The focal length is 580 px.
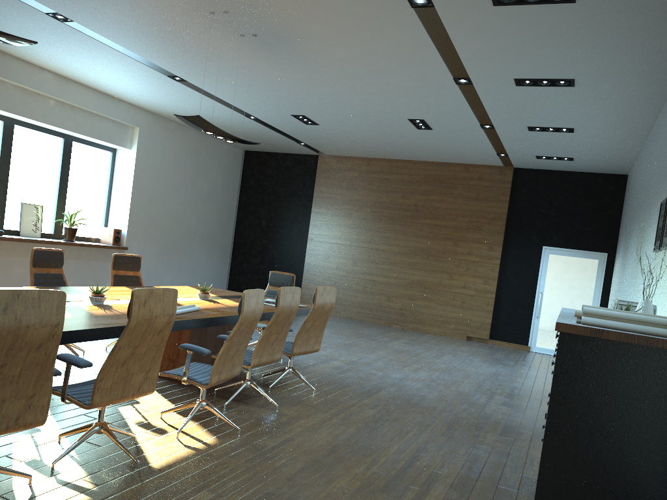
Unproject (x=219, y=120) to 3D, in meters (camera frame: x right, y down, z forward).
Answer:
(-2.20, -3.02, 11.19)

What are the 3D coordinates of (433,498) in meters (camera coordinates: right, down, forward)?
(0.64, 1.42, 3.70)

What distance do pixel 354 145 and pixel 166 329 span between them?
890 centimetres

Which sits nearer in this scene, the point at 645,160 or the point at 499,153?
the point at 645,160

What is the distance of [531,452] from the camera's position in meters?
4.94

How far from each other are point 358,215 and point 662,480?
33.5 ft

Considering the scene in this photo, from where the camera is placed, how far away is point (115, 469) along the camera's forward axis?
11.5 feet

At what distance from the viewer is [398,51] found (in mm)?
6221

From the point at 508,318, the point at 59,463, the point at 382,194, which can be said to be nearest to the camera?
the point at 59,463

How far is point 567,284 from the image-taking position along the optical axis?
38.0ft

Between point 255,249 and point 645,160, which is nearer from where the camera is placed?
point 645,160

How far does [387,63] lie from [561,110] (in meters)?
2.54

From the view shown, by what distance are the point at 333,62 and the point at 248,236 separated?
7.94m

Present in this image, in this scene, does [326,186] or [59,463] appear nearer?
[59,463]

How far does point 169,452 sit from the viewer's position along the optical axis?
3.88 meters

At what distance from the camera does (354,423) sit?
5.11 metres

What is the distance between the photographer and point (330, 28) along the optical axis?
582cm

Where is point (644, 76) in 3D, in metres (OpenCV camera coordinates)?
(3.23, -2.08, 5.99)

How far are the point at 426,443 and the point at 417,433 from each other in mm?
248

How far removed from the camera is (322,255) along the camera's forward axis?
44.2 feet

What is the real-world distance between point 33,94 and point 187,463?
766 centimetres

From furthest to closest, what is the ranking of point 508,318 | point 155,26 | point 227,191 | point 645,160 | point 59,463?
point 227,191
point 508,318
point 645,160
point 155,26
point 59,463

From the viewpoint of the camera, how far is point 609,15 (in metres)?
4.76
